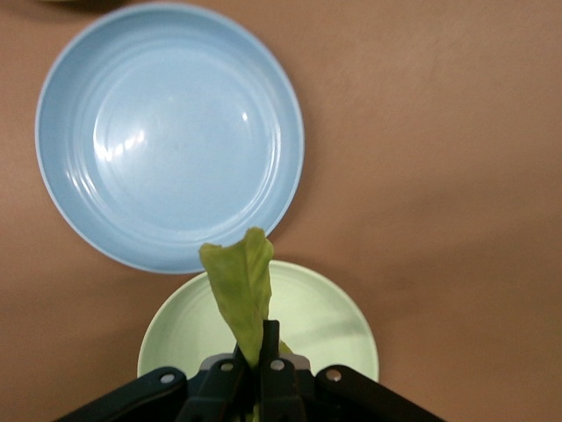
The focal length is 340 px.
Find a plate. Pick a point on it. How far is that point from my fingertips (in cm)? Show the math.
Where the fingertips would meet: pixel (260, 336), depth ≈ 16.4 cm
Plate: pixel (170, 134), depth ≈ 26.8 cm
Forward = object depth − fingertip depth = 26.8 − 16.4 = 10.4 cm
Right of the fingertips ≈ -7.8 cm
Down from the fingertips ≈ -12.2 cm
Distance = √(forward² + right² + down²) = √(10.4² + (-7.8)² + (-12.2)²) = 17.8 cm
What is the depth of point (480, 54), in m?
0.271
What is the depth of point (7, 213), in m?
0.273
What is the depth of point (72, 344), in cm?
29.1
